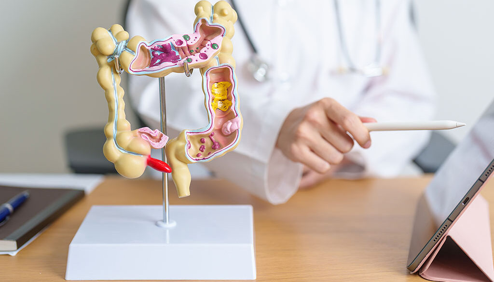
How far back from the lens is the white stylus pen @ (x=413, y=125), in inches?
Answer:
Looks like 26.5 inches.
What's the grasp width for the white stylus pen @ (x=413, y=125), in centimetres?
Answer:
0.8 centimetres, roughly.
